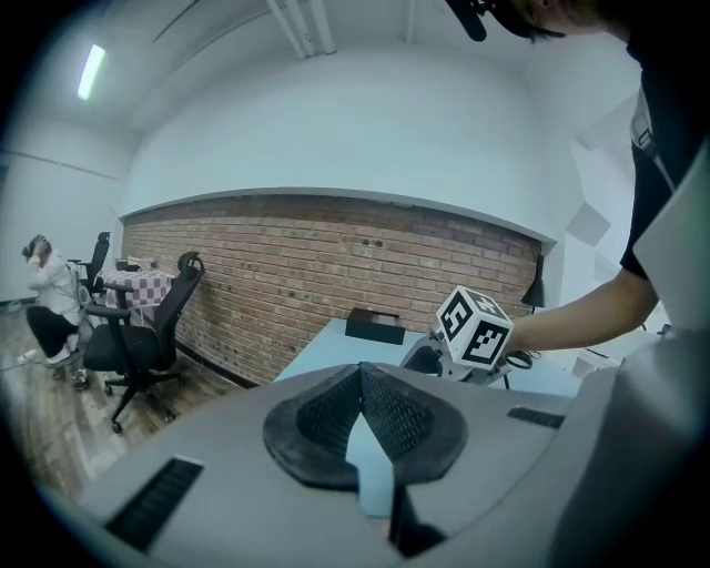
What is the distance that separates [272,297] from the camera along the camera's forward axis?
97.6 centimetres

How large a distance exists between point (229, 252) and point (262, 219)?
1.161 ft

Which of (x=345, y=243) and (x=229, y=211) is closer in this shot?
(x=345, y=243)

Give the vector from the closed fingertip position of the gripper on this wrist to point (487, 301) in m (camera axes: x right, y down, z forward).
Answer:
(0.170, -0.026, 0.083)

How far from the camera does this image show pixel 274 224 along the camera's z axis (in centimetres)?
94.8

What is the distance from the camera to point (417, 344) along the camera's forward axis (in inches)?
11.39

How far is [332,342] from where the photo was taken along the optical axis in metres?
0.633

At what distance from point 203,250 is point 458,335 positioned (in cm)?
161.0

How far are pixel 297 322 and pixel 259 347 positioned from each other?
1.258 ft

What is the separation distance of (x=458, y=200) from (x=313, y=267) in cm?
82.7

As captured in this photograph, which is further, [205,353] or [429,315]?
[205,353]

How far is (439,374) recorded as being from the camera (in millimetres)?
205

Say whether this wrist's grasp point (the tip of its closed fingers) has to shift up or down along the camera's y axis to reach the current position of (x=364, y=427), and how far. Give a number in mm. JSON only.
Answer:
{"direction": "down", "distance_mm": 238}

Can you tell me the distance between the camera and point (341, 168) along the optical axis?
29.11 inches

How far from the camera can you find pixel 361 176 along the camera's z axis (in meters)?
0.729

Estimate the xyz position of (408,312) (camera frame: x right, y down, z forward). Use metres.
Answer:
(0.286, 0.169, 0.876)

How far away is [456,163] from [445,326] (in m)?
0.874

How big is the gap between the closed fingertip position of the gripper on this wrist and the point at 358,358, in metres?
0.480

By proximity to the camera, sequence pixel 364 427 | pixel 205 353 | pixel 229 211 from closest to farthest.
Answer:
1. pixel 364 427
2. pixel 229 211
3. pixel 205 353

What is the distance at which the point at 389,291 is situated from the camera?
88.3cm

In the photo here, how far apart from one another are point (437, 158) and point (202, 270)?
156.6cm

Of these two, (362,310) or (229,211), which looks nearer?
(362,310)

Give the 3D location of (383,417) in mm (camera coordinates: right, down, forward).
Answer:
(16, 78, 79)

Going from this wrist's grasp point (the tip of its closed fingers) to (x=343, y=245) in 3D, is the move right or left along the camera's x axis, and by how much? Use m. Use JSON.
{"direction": "left", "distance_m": 0.076}

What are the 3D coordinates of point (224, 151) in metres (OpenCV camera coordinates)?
(-0.934, -0.927, 0.831)

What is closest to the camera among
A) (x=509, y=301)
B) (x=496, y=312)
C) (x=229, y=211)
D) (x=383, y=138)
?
(x=496, y=312)

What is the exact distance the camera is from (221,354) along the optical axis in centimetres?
107.8
